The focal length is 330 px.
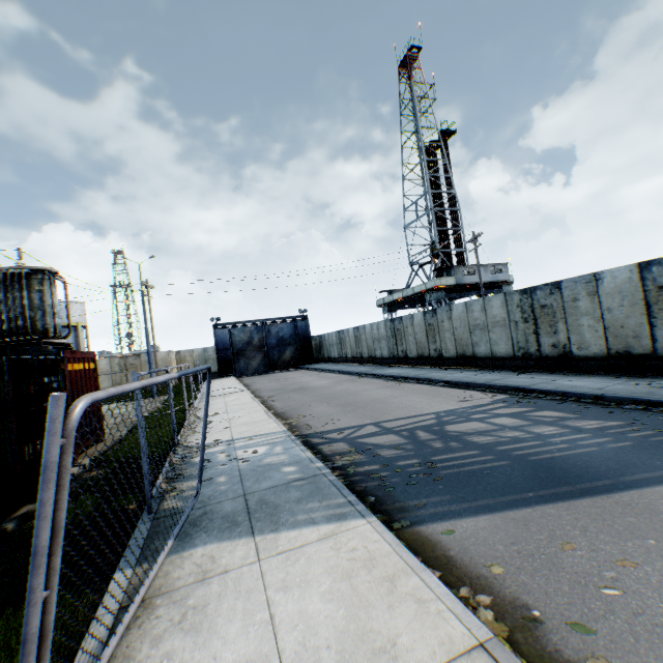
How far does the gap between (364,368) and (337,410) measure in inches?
534

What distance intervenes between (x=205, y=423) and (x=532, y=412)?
7851 mm

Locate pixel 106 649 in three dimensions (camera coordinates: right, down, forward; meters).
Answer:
(-1.69, 2.38, 2.49)

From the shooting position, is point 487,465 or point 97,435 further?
point 97,435

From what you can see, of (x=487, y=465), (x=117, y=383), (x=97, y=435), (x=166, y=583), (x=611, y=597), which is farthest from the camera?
(x=117, y=383)

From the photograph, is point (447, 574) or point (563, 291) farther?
point (563, 291)

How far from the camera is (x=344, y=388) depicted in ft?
56.2

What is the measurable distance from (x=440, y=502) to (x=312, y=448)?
12.7ft

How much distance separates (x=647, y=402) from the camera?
25.1 ft

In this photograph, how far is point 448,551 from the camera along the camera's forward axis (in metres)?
3.65

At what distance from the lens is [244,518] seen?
15.1 ft

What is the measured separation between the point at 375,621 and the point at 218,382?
2998 centimetres

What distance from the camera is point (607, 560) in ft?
10.5

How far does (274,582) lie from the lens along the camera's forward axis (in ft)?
10.6

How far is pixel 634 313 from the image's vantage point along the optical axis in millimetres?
10219

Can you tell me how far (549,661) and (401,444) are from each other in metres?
5.00

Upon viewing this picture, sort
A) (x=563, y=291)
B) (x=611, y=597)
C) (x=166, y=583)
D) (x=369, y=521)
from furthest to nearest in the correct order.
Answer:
(x=563, y=291) > (x=369, y=521) > (x=166, y=583) > (x=611, y=597)

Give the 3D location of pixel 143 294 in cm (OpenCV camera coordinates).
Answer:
(-1345, -263, 2372)

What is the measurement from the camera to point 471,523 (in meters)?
4.11

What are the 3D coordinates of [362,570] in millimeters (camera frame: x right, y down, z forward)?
(300, 2342, 3252)

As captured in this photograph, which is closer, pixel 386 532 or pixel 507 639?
pixel 507 639

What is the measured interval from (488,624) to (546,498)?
2355 mm

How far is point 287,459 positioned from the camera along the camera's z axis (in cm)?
680
